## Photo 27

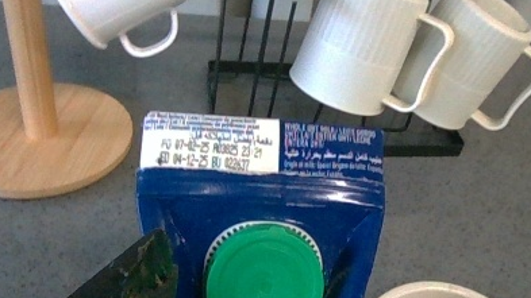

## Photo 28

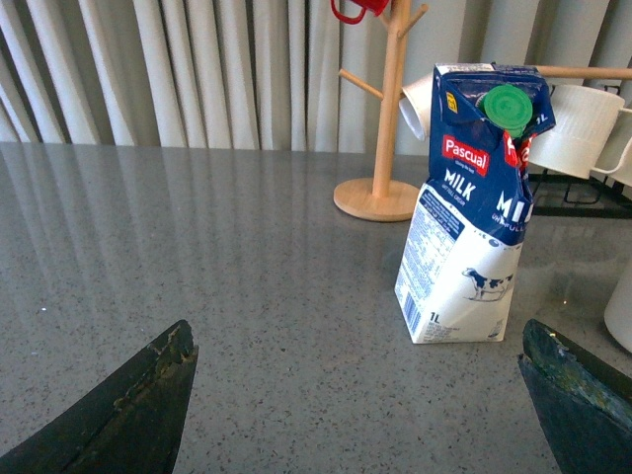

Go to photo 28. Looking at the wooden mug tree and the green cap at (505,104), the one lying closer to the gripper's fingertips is the green cap.
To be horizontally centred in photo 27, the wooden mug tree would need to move right.
